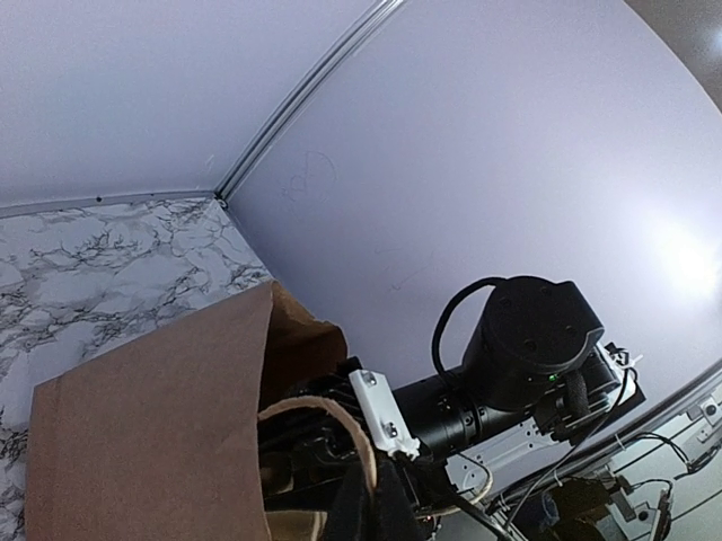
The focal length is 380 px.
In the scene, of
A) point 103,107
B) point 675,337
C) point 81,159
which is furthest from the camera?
point 675,337

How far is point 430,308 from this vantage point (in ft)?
2.523

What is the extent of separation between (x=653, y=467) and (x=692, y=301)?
1.925 m

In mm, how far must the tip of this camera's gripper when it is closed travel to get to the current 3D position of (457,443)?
145

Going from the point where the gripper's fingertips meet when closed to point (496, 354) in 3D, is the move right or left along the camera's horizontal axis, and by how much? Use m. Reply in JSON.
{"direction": "right", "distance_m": 0.062}

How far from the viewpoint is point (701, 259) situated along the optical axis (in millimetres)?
535

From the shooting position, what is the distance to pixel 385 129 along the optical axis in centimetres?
72.8

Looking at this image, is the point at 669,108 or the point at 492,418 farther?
the point at 669,108

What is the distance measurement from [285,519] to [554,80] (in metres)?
0.758

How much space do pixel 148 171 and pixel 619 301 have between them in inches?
37.09

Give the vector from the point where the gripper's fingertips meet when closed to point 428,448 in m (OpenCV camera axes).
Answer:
(0.035, 0.048, 0.116)

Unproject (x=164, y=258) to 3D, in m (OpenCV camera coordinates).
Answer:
(-0.359, -0.034, 0.606)

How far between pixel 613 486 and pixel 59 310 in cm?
108.8

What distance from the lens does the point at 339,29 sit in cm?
66.7

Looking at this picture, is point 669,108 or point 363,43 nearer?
point 669,108

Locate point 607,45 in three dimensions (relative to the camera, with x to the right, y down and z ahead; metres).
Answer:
(0.451, -0.437, 0.528)

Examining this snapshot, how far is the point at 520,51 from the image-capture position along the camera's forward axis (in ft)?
1.954

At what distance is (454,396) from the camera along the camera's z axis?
0.738 ft

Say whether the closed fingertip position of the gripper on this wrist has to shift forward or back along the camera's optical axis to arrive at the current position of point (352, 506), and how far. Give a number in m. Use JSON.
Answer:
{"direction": "back", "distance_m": 0.023}

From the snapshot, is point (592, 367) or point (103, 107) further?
point (103, 107)

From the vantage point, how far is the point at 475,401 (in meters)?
0.219

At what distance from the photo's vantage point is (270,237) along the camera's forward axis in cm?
88.0

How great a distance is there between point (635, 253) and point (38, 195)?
105.3 cm

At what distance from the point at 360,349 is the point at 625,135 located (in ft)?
2.325

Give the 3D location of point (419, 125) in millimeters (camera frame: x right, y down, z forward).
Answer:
(100, -298, 702)

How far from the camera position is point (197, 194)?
79.4cm

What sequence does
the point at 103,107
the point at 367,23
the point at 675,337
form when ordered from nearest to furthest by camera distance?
1. the point at 103,107
2. the point at 675,337
3. the point at 367,23
